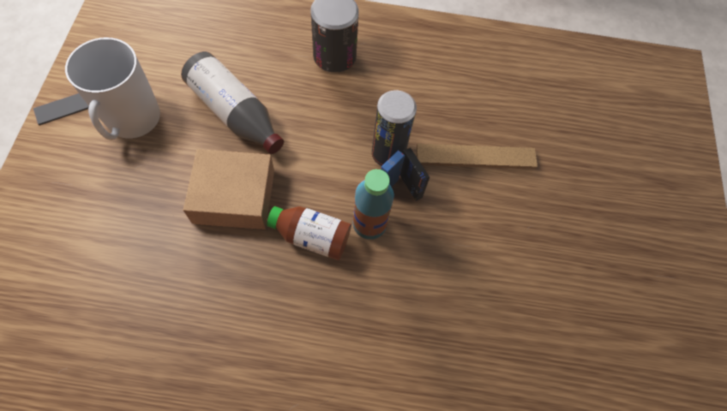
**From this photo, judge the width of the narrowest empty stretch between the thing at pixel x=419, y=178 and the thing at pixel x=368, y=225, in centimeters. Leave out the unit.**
5.4

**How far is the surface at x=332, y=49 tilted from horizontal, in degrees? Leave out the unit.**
90

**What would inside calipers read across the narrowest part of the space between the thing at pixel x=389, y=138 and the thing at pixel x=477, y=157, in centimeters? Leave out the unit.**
1.9

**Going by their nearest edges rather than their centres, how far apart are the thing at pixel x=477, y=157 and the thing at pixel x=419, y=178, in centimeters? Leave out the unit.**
2.3

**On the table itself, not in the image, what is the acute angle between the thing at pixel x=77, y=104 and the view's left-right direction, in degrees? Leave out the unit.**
26

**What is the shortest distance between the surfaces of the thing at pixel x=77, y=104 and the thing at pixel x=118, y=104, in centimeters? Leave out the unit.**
2.8

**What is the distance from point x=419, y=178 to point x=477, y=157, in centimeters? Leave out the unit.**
13.4

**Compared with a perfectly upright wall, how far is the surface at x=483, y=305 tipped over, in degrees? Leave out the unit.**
90

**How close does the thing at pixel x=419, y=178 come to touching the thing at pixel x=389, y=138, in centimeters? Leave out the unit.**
1.0

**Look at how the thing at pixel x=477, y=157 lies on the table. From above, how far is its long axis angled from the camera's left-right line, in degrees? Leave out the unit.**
1

